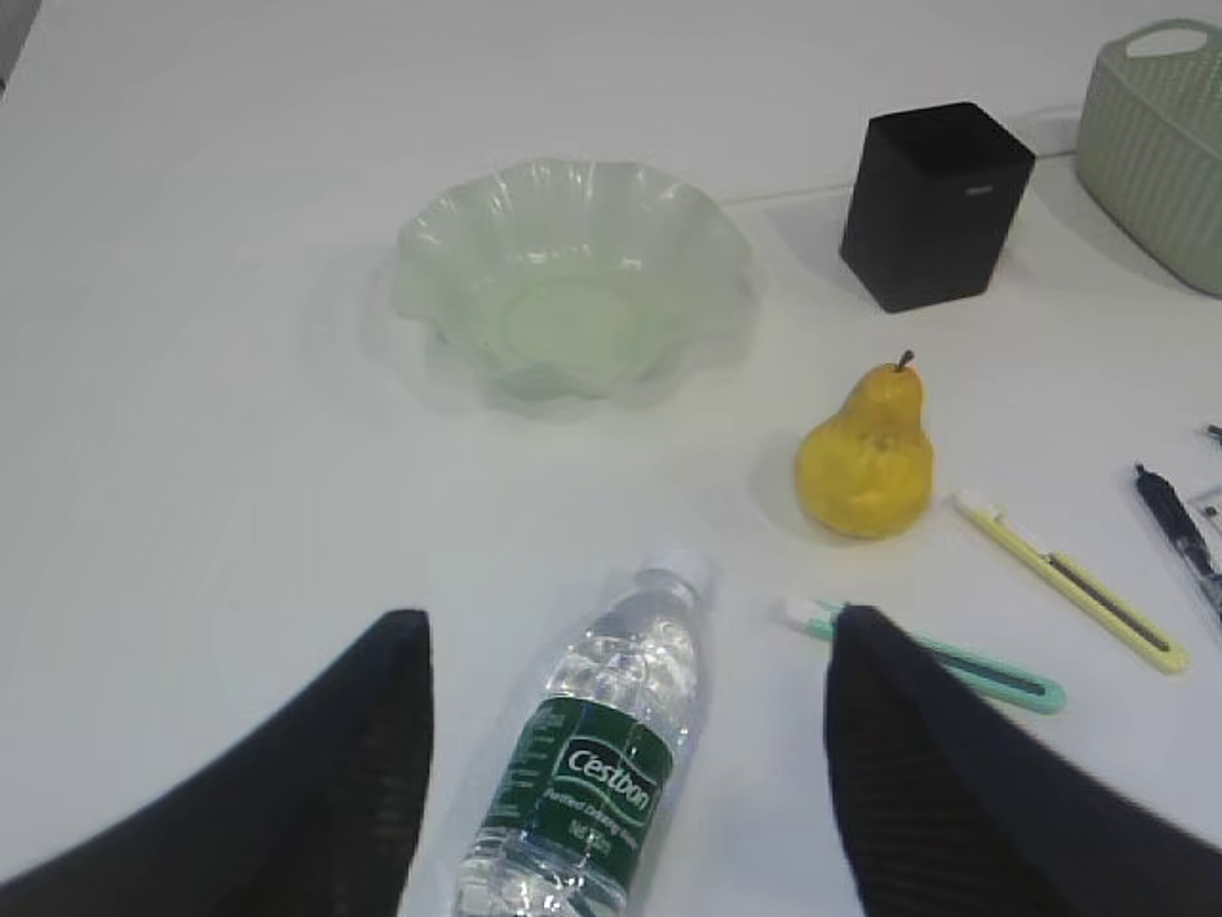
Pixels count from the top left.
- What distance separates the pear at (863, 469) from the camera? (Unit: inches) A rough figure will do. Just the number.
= 18
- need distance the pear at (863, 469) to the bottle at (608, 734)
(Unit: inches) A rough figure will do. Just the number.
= 7
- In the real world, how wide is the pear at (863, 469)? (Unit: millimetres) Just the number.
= 63
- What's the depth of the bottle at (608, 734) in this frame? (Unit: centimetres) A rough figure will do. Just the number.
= 36
